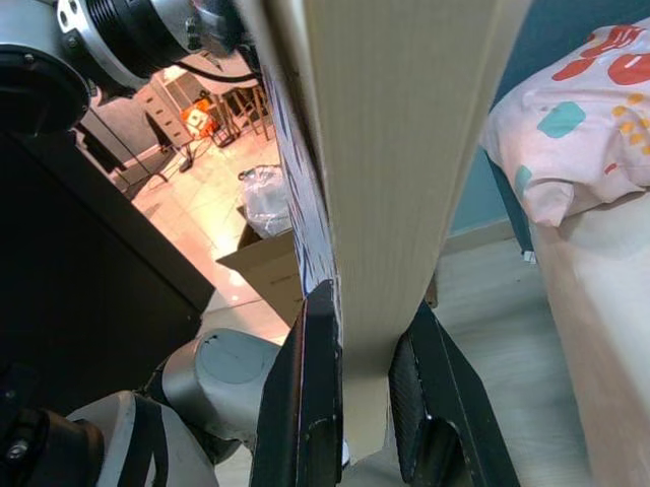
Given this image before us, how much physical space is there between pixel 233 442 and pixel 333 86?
1.166ft

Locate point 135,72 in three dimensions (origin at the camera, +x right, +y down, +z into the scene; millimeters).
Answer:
(-123, -108, 264)

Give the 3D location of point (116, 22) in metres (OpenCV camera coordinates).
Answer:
(-0.124, -0.128, 0.241)

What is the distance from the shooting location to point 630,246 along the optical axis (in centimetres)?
48.8

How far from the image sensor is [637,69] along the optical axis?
529 mm

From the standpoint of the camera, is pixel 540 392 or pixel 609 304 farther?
pixel 540 392

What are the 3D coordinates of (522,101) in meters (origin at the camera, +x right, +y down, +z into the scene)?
(0.296, -0.206, 0.613)

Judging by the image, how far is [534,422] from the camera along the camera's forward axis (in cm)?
80.0

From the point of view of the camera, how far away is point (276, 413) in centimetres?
6.6

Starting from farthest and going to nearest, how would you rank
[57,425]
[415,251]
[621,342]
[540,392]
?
1. [540,392]
2. [621,342]
3. [57,425]
4. [415,251]

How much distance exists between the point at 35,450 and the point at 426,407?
249 mm

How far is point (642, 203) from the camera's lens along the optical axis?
48.6cm

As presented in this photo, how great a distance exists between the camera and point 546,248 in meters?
0.547

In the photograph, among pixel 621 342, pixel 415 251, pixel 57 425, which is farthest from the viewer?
pixel 621 342

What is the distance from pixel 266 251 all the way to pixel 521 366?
1.908 feet

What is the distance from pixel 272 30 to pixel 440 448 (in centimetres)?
7.2

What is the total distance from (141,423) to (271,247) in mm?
619

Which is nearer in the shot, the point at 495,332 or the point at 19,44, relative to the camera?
the point at 19,44

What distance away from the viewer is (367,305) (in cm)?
6.8

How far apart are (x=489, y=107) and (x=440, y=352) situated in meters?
0.043

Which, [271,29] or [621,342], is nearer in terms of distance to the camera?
[271,29]

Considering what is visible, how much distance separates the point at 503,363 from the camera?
0.858m

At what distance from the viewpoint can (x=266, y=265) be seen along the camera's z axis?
0.894m
